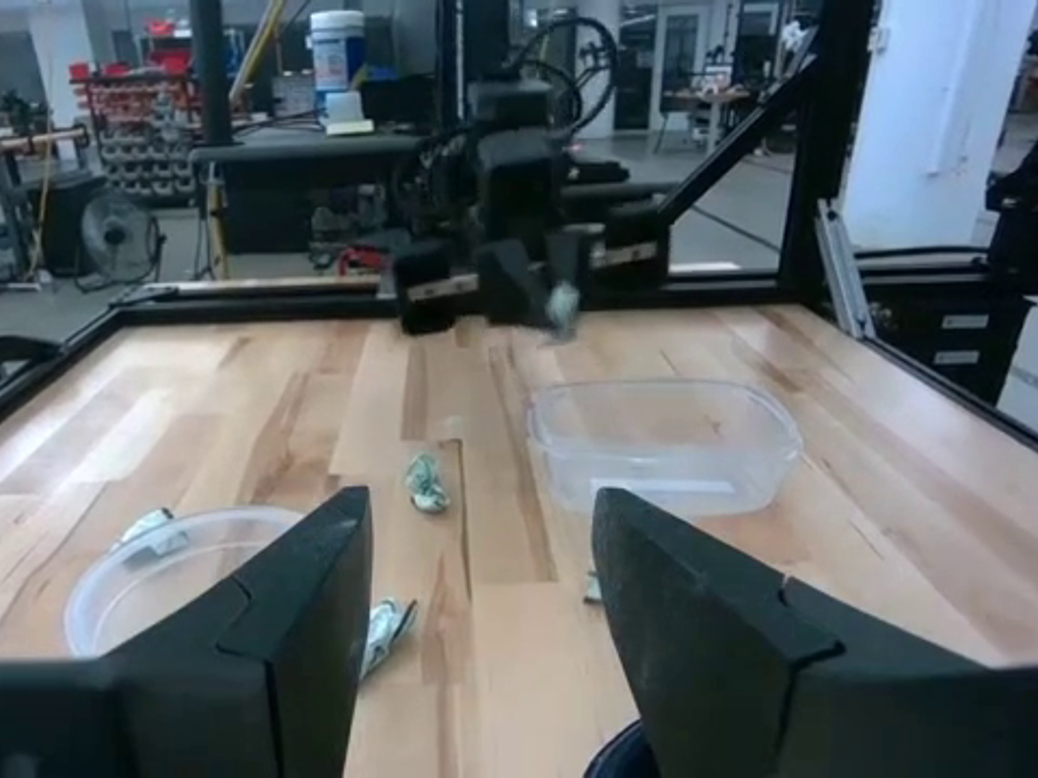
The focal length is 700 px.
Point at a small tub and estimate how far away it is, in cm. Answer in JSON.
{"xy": [686, 441], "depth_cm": 45.8}
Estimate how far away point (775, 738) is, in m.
0.061
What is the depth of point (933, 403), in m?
0.487
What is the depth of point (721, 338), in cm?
60.5
